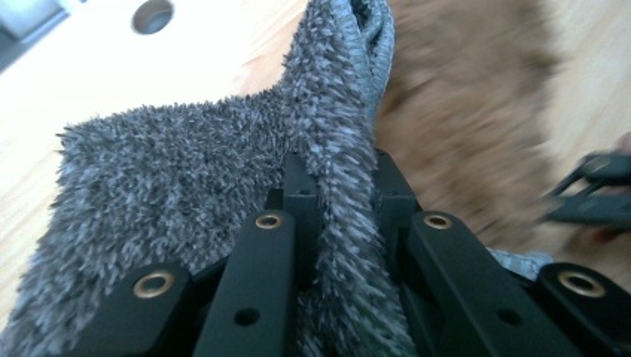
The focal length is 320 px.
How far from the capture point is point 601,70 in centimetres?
22.4

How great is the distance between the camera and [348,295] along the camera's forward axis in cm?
7.7

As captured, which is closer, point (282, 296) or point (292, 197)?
point (282, 296)

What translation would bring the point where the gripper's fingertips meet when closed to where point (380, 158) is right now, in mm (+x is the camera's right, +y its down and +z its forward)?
(17, -2, 0)

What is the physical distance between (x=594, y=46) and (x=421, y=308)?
0.270 metres

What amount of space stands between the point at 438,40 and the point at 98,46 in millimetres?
319

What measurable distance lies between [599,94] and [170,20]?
1.191ft

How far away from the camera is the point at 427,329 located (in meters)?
0.066

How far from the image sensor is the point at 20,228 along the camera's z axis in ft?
0.849

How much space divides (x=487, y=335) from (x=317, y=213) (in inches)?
1.93

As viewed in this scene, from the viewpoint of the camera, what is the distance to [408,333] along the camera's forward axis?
72 millimetres

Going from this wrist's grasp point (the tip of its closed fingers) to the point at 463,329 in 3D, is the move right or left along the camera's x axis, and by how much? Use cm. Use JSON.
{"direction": "right", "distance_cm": 1.9}

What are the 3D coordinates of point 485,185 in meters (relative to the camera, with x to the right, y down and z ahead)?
(0.112, 0.004, 0.211)

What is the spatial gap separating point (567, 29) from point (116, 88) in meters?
0.376

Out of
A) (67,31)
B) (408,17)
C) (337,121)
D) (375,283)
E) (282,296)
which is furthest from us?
(67,31)

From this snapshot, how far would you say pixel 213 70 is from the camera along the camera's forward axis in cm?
28.3

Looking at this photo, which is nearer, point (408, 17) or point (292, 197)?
point (292, 197)

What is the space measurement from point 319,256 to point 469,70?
218 millimetres

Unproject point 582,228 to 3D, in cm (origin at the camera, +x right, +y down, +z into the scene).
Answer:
(16.1, 3.0, 19.3)

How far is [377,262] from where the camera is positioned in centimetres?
8.1

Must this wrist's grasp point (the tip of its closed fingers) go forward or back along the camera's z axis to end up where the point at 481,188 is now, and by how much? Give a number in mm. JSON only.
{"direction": "forward", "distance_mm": 103}

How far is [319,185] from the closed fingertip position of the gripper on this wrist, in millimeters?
17

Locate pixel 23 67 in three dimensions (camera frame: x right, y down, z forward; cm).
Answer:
(-29.7, -11.3, 32.5)

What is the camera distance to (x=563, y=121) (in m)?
0.217

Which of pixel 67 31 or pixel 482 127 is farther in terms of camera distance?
pixel 67 31

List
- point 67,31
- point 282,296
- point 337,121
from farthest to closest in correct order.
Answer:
point 67,31 > point 337,121 > point 282,296

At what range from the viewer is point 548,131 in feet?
0.711
